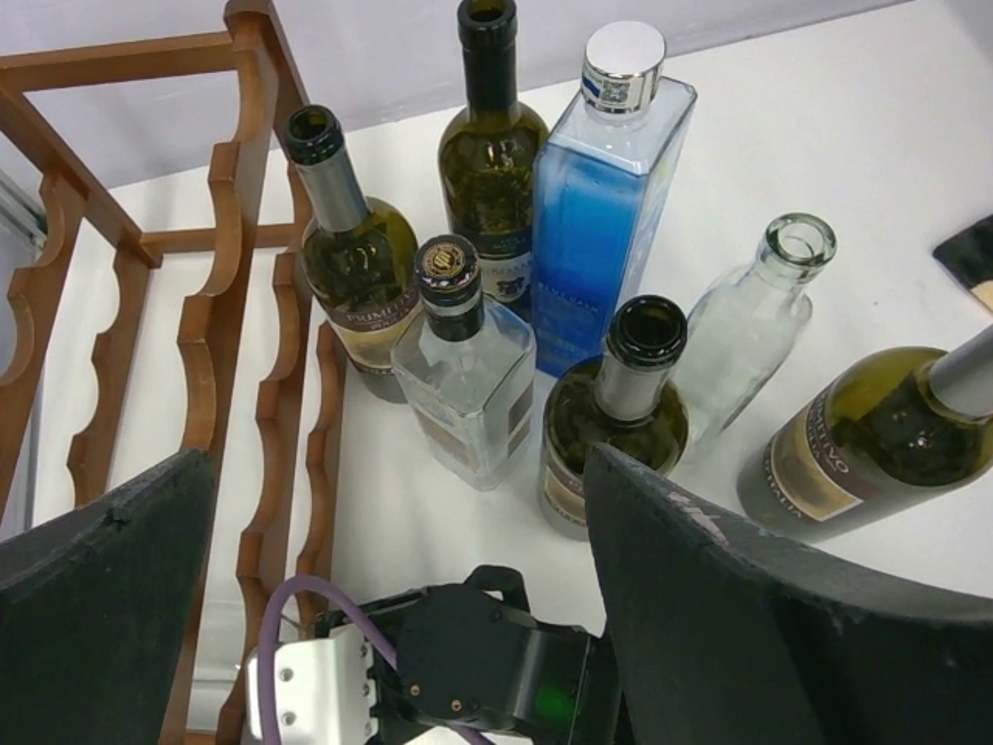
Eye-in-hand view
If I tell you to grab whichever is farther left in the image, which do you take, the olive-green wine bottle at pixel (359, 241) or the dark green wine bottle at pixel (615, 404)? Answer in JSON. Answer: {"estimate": "the olive-green wine bottle"}
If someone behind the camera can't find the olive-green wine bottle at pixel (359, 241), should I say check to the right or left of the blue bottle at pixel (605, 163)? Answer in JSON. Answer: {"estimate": "left"}
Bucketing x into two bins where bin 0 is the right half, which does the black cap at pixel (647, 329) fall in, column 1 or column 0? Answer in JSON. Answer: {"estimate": "column 0"}
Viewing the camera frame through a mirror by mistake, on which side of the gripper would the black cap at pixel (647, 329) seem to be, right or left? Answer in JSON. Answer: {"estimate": "left"}
